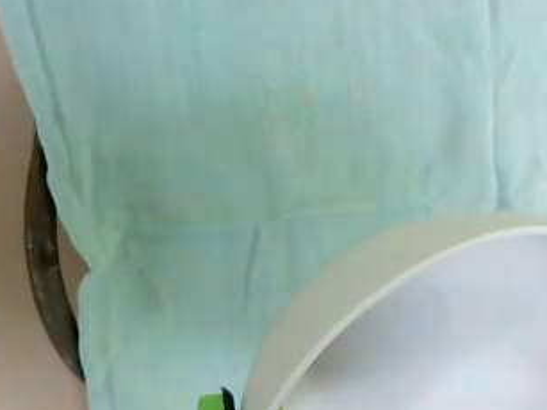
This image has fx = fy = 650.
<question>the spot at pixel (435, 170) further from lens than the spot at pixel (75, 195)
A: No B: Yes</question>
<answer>B</answer>
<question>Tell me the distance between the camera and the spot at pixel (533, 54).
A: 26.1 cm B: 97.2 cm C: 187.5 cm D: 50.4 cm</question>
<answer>A</answer>
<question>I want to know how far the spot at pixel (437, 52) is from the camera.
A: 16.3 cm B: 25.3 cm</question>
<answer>B</answer>
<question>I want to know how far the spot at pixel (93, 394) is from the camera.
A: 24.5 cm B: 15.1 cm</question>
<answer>A</answer>
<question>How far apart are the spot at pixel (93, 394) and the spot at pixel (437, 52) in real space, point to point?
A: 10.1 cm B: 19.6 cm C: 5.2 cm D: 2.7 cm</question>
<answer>B</answer>
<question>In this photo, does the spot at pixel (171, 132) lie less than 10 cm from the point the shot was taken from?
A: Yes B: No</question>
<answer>B</answer>
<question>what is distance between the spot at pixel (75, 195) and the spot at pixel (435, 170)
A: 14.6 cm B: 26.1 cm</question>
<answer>A</answer>
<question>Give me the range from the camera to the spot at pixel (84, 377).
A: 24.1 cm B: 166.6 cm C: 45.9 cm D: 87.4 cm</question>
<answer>A</answer>
